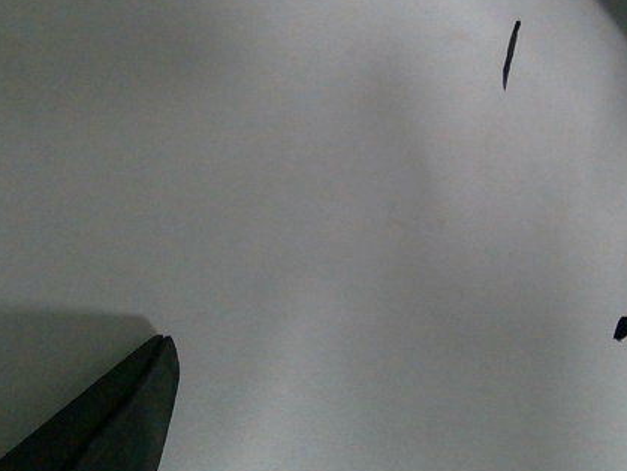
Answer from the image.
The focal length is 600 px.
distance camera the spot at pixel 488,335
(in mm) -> 167 mm
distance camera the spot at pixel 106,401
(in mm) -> 82 mm
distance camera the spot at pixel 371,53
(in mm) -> 130 mm
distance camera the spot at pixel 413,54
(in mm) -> 139 mm
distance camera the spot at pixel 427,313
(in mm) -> 148 mm
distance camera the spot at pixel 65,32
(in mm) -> 90 mm
